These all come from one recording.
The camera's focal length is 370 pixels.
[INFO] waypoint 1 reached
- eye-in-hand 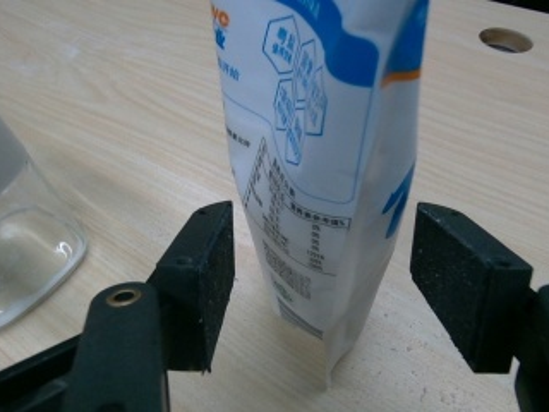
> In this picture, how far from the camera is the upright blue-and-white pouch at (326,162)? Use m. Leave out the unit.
0.073
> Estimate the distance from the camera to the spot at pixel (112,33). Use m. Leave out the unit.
0.372
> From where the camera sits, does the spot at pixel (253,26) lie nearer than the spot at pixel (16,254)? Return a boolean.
True
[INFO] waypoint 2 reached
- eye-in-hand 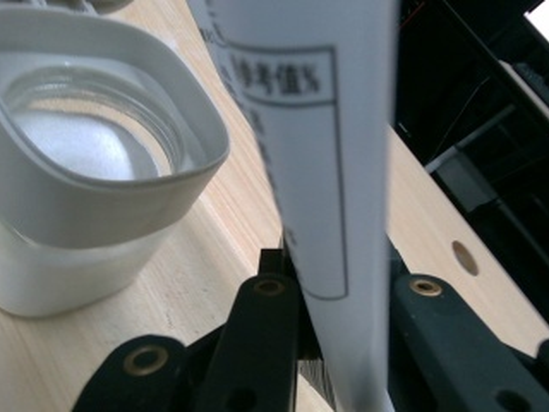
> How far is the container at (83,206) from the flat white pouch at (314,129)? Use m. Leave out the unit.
0.088
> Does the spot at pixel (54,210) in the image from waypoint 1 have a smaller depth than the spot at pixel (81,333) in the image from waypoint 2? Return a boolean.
False
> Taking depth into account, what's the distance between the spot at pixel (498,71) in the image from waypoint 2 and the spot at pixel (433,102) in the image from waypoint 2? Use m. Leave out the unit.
0.667
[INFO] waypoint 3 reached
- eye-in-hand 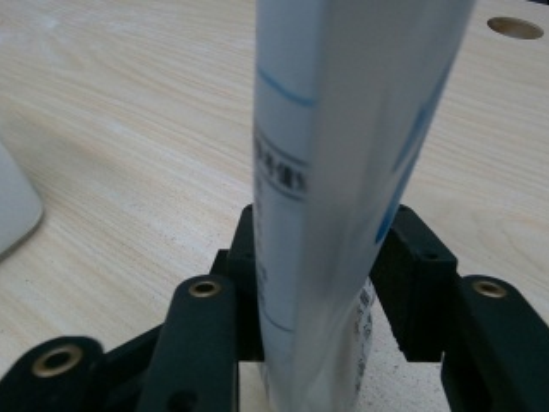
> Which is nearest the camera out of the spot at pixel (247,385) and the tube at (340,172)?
tube at (340,172)
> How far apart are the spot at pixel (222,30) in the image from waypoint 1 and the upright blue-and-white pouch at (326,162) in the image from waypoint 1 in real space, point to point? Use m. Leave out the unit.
0.048
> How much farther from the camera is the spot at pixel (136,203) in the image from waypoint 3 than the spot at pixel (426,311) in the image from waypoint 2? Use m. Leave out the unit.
0.120
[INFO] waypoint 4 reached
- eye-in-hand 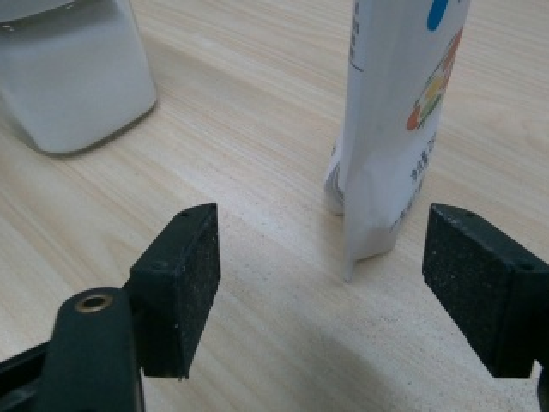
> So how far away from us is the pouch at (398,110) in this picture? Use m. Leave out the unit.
0.099
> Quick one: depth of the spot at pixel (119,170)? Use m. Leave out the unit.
0.185
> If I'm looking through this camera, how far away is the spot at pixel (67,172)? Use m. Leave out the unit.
0.185
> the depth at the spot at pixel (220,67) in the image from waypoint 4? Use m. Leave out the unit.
0.239
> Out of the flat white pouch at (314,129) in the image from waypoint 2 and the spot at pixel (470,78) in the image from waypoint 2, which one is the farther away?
spot at pixel (470,78) in the image from waypoint 2
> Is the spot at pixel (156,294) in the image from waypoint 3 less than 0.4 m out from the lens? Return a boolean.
True
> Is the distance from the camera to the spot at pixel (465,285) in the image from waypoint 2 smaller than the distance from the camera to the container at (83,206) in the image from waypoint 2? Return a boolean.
False
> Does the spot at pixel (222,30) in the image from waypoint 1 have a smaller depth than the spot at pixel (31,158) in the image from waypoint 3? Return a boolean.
True
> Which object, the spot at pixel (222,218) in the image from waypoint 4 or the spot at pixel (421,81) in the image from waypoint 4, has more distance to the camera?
spot at pixel (222,218) in the image from waypoint 4
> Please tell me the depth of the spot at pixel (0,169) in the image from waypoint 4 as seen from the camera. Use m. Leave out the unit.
0.186
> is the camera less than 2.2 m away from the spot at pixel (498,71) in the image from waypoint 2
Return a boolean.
True
